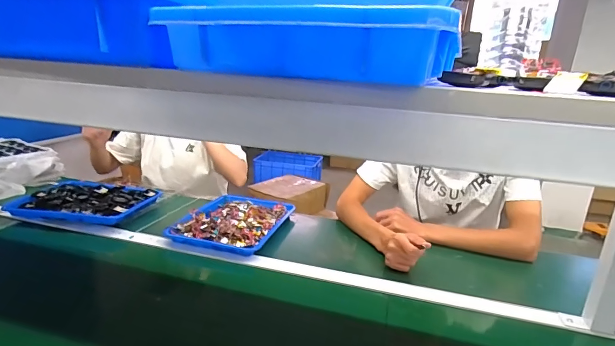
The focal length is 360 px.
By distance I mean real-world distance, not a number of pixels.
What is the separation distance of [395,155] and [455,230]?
0.727 meters

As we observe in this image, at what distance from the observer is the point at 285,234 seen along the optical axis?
98.2cm

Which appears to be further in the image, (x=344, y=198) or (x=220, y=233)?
(x=344, y=198)

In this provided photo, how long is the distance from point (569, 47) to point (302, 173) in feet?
6.263

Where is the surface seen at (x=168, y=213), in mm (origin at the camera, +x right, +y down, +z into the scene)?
(-408, 118, 1057)

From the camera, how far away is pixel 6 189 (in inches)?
39.55

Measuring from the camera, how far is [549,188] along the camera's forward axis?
2.386 metres

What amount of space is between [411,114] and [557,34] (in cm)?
263.1

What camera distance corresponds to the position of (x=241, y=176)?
1170 mm

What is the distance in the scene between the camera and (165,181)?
1.251 m

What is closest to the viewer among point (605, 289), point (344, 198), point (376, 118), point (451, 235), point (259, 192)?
point (376, 118)

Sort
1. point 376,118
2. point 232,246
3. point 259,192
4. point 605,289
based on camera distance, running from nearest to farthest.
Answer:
point 376,118 → point 605,289 → point 232,246 → point 259,192

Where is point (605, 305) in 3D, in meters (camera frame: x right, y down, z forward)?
(0.511, 0.227, 0.619)

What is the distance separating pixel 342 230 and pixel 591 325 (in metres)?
0.539

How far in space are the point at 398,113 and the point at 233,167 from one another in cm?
95.8

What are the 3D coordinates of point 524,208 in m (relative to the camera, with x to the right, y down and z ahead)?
(0.527, 0.087, 0.879)

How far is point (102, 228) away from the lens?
35.39 inches

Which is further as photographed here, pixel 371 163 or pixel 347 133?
pixel 371 163

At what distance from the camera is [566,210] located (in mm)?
2340

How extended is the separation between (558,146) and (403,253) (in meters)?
0.564

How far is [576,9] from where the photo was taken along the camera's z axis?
206.9 centimetres

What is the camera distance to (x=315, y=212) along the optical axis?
102.47 inches

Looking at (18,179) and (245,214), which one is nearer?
(245,214)
